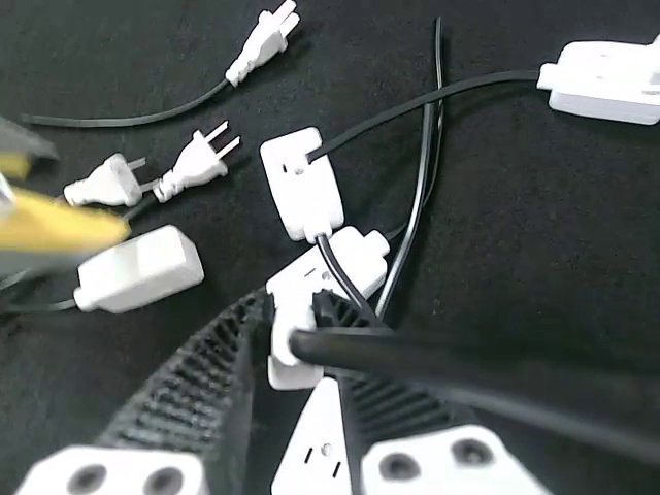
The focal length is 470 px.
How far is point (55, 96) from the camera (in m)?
0.286
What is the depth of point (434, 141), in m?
0.233
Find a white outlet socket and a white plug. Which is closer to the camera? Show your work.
White outlet socket: pixel (315, 463), depth ≈ 18.5 cm
White plug: pixel (266, 40), depth ≈ 25.4 cm
Compare the depths: 18.5 < 25.4
Answer: white outlet socket
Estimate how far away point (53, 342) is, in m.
0.234
